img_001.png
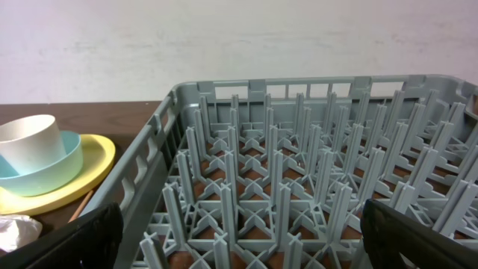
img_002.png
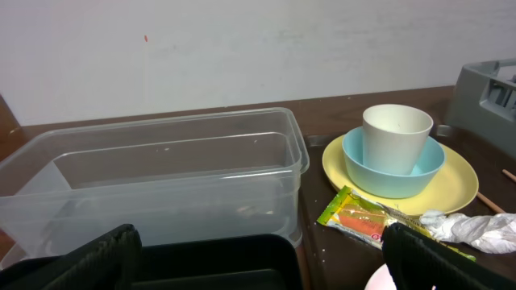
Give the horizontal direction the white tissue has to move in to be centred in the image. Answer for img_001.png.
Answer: right
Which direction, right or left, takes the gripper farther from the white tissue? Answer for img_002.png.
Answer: left
